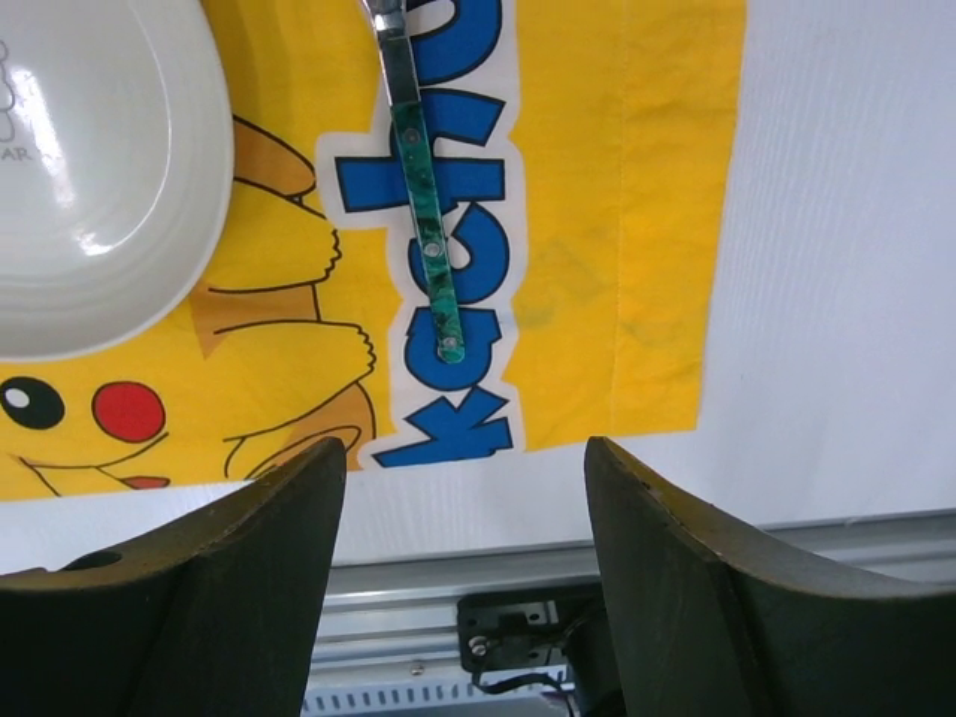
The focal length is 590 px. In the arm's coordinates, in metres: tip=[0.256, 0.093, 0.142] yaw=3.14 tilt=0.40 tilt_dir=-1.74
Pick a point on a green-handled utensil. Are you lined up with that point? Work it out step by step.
Green-handled utensil: pixel (423, 194)
Spot straight below the gripper: (447, 281)
Offset right in the picture ~ -0.009 m
Offset up in the picture ~ 0.038 m
Picture right, in the arm's axes = (cos(yaw), sin(yaw)) = (cos(3.14), sin(3.14)) = (-1.000, 0.002)
Picture up, in the arm's axes = (-sin(yaw), cos(yaw)) = (-0.002, -1.000)
Move = offset right * picture right + offset up * picture up = -0.009 * (-1.000, 0.002) + 0.038 * (-0.002, -1.000) = (0.009, -0.038) m
Goal = tip + move = (0.256, 0.093) + (0.009, -0.038) = (0.265, 0.055) m
Distance to move = sqrt(0.009**2 + (-0.038)**2) = 0.039 m
Lined up (within 0.02 m)? 0.039 >= 0.02, so no
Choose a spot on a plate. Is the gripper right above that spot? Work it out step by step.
Plate: pixel (90, 165)
Spot straight below the gripper: (447, 281)
Offset right in the picture ~ -0.136 m
Offset up in the picture ~ 0.050 m
Picture right, in the arm's axes = (cos(yaw), sin(yaw)) = (cos(3.14), sin(3.14)) = (-1.000, 0.002)
Picture up, in the arm's axes = (-sin(yaw), cos(yaw)) = (-0.002, -1.000)
Move = offset right * picture right + offset up * picture up = -0.136 * (-1.000, 0.002) + 0.050 * (-0.002, -1.000) = (0.136, -0.050) m
Goal = tip + move = (0.256, 0.093) + (0.136, -0.050) = (0.392, 0.043) m
Distance to move = sqrt(0.136**2 + (-0.050)**2) = 0.145 m
Lined up (within 0.02 m)? 0.145 >= 0.02, so no
